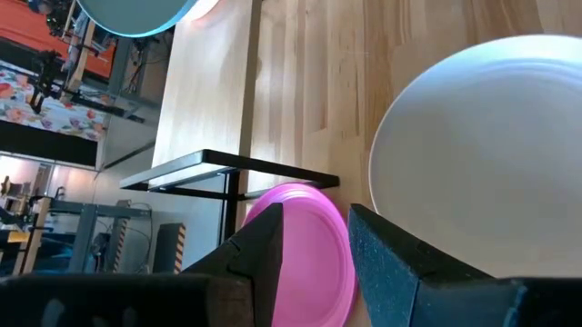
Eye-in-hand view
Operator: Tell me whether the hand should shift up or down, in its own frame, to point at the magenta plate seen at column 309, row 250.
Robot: down
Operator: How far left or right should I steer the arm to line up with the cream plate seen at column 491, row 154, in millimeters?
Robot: 157 mm right
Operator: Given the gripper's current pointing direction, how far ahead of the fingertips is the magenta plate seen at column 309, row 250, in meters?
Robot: 0.205 m
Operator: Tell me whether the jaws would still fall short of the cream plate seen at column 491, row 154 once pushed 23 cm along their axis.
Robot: no
